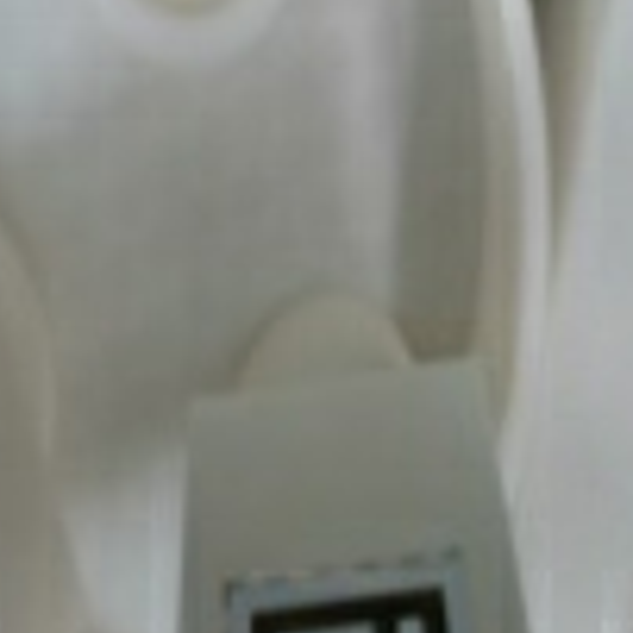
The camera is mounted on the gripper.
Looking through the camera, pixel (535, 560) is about 135 mm away.
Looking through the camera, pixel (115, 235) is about 144 mm away.
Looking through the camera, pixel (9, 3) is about 138 mm away.
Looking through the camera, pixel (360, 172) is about 146 mm away.
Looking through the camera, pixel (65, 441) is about 148 mm away.
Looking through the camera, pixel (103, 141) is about 142 mm away.
